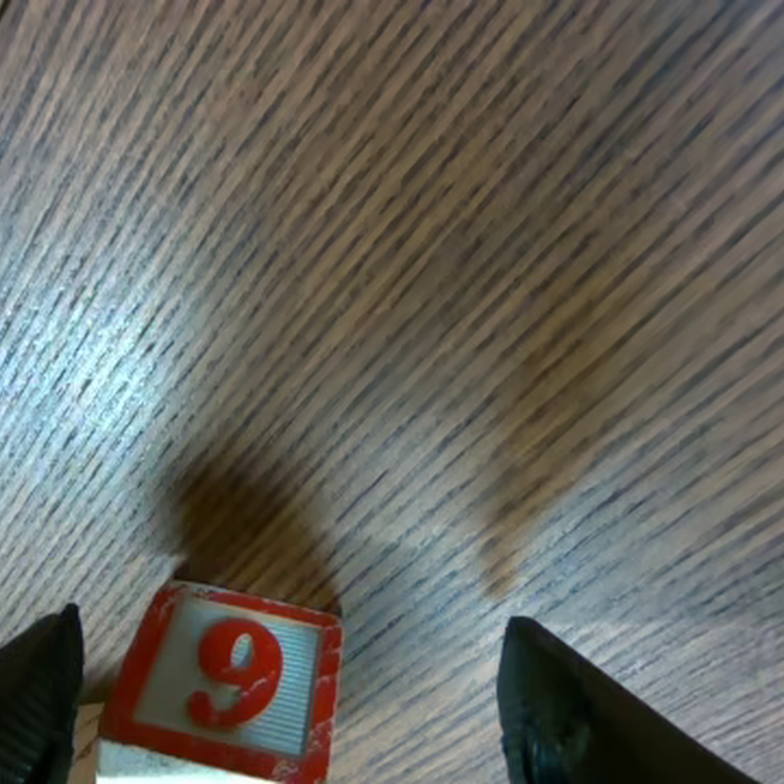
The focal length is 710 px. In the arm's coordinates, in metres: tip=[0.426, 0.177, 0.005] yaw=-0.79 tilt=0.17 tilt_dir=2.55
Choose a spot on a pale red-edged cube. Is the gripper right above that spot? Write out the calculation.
Pale red-edged cube: at (221, 706)
Where the gripper would land: (293, 626)
Offset right in the picture ≈ -0.008 m
Offset up in the picture ≈ -0.004 m
Picture right, in the arm's axes = (cos(yaw), sin(yaw)) = (cos(-0.79), sin(-0.79)) = (0.704, -0.710)
Picture up, in the arm's axes = (-sin(yaw), cos(yaw)) = (0.710, 0.704)
Move = offset right × picture right + offset up × picture up = -0.008 × (0.704, -0.710) + (-0.004) × (0.710, 0.704) = (-0.008, 0.003) m
Target = tip + move = (0.426, 0.177) + (-0.008, 0.003) = (0.418, 0.180) m
Length of the move = √((-0.008)² + 0.003²) = 0.009 m
Lined up (within 0.02 m)? 0.009 < 0.02, so yes
